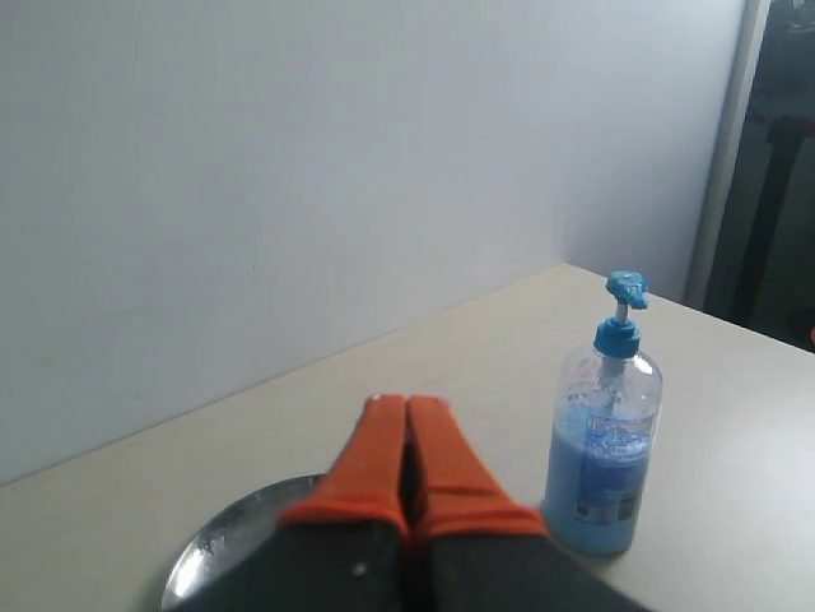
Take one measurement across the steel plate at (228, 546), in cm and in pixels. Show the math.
True size ≈ 16.7 cm
Edges: (163, 590), (308, 474)
Size in pixels = √((308 − 163)² + (590 − 474)²) = 186 px
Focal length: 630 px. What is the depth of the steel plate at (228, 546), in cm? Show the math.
Depth = focal length × true size ÷ size in pixels = 630 × 16.7 ÷ 186 = 56.6 cm
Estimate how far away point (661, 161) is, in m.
1.312
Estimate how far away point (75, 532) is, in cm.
59.1
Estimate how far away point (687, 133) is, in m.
1.346
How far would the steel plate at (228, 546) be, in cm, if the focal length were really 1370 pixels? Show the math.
Depth = focal length × true size ÷ size in pixels = 1370 × 16.7 ÷ 186 = 123.0 cm
